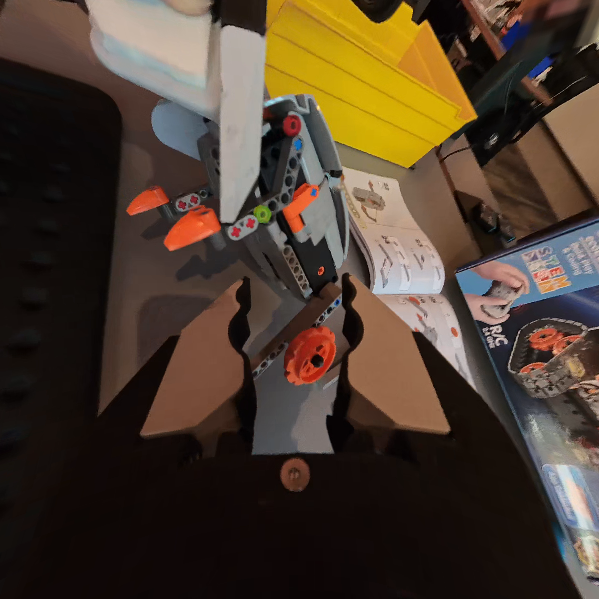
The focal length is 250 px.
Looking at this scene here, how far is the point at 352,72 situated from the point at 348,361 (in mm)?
314

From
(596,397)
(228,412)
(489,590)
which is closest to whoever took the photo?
(489,590)

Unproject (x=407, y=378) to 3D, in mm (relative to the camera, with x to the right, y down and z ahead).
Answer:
(32, 23, 75)

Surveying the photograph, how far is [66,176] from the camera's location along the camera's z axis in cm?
15.6

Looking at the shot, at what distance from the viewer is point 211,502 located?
46 millimetres

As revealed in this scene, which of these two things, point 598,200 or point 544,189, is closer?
point 544,189

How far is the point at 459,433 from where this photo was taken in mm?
61

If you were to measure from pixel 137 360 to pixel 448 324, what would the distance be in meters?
0.314

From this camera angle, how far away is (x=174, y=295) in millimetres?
181

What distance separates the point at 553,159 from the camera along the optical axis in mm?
4763

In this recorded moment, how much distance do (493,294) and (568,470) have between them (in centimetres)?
18.3

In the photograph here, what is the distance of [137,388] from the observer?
72 millimetres

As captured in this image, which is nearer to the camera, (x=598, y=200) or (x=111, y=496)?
(x=111, y=496)

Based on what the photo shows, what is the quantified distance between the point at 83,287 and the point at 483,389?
39.7 cm

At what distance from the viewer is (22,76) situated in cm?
16.6

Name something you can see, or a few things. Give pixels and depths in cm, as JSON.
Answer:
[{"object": "grey beam", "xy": [311, 321], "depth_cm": 16.6}, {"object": "blue box", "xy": [534, 324], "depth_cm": 27.2}, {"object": "open instruction booklet", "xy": [398, 233], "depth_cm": 31.2}]

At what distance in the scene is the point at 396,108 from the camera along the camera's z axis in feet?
1.002

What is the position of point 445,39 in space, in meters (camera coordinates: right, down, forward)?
(1.183, -2.111, 2.038)
